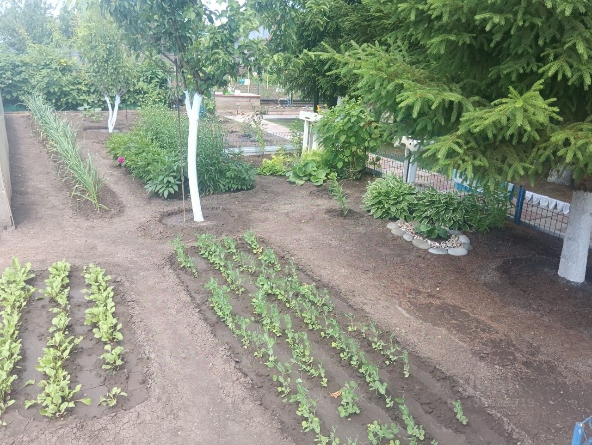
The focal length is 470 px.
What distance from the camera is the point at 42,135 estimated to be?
12.4 metres

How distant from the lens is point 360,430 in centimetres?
321

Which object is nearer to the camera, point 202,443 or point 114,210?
point 202,443

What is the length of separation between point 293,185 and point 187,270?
435 centimetres

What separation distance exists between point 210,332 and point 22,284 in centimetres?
213

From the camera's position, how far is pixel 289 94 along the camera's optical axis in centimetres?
2006

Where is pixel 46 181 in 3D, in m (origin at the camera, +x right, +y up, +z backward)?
(-4.85, 0.79, -9.17)

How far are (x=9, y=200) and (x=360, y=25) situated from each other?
8211 mm

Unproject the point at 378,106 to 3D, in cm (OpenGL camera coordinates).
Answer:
(84, 119, -481)

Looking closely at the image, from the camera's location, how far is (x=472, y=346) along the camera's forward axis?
4.15 m

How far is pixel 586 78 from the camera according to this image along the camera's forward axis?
138 inches

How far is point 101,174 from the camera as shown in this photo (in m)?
9.58

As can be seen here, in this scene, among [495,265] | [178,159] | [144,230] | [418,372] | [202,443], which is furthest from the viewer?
[178,159]

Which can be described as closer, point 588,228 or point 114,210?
point 588,228

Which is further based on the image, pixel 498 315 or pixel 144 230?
pixel 144 230

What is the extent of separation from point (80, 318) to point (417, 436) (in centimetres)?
328

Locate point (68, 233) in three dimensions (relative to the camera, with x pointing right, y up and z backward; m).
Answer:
(-3.24, -0.16, -6.70)

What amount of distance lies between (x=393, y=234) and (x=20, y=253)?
4981mm

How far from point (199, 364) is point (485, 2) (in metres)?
3.76

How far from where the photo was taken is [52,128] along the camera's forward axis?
10266 millimetres

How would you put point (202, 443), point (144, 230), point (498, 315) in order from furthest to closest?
point (144, 230) → point (498, 315) → point (202, 443)

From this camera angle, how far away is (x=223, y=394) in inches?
138

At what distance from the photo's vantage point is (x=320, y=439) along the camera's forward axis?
3.04m
